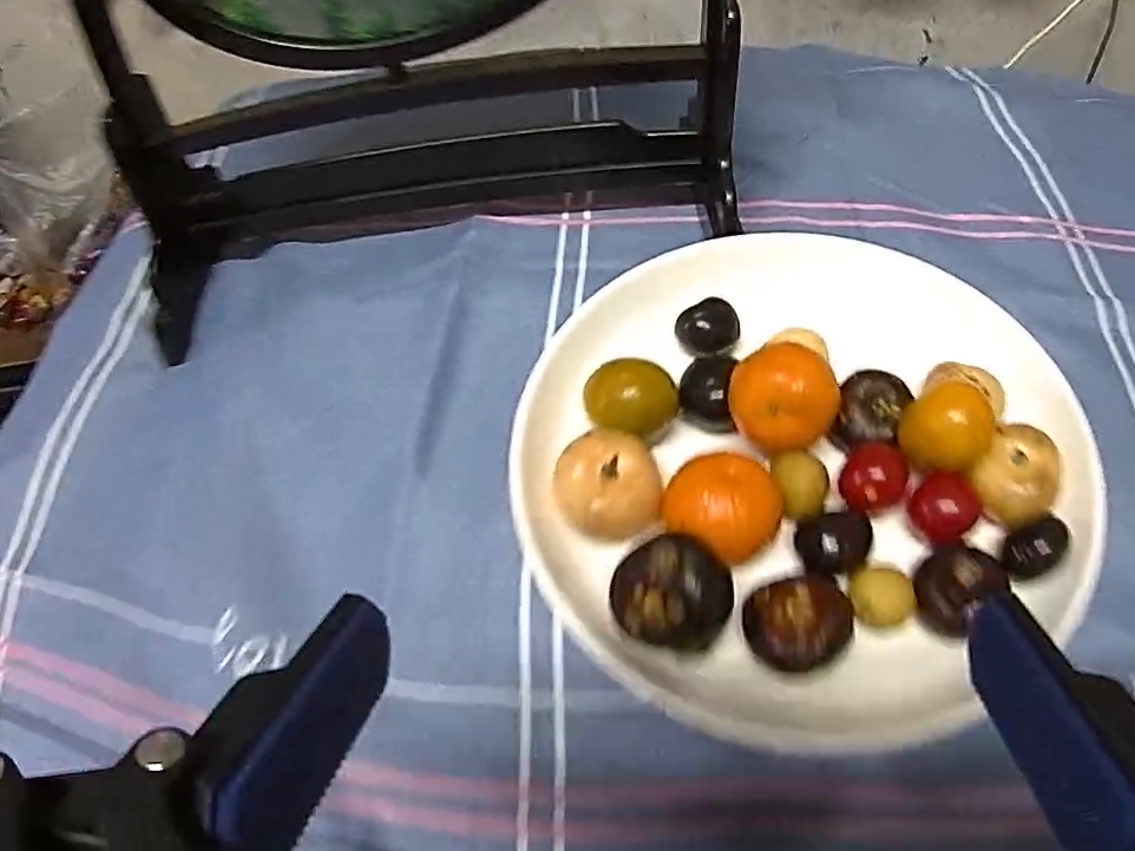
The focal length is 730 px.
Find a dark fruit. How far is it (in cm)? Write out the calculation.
Pixel: (796, 621)
Endpoints: (748, 641), (851, 606)
Size in pixels = √((851 − 748)² + (641 − 606)²) = 109 px
Real size ≈ 4.0 cm
Distance = focal length × real size ÷ size in pixels = 730 × 4.0 ÷ 109 = 26.8 cm
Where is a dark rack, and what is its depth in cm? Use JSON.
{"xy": [201, 216], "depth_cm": 37.9}
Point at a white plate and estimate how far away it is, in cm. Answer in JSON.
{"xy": [883, 306], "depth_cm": 36.0}
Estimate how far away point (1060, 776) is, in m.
0.08
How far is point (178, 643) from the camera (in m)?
0.25
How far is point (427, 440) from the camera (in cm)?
32.4
